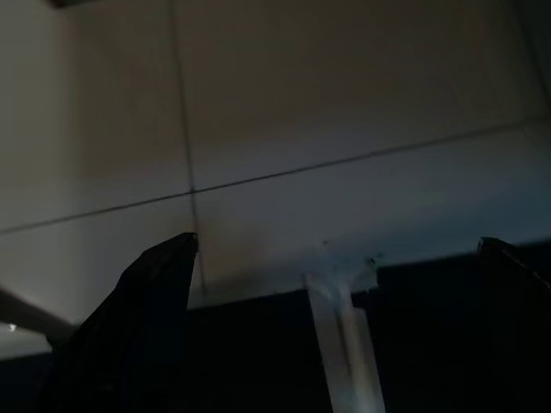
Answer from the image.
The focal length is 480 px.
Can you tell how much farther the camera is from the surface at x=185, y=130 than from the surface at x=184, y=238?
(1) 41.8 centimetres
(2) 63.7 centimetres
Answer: (2) 63.7 centimetres
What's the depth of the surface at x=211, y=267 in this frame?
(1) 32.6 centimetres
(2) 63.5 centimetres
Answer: (2) 63.5 centimetres
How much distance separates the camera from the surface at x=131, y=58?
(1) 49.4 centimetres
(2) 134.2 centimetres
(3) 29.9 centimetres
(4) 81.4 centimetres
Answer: (4) 81.4 centimetres
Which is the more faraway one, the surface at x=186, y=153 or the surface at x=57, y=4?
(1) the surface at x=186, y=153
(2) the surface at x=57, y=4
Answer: (2) the surface at x=57, y=4
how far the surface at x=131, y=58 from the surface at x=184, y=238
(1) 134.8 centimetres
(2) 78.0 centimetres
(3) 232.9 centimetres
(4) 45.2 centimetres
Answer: (2) 78.0 centimetres
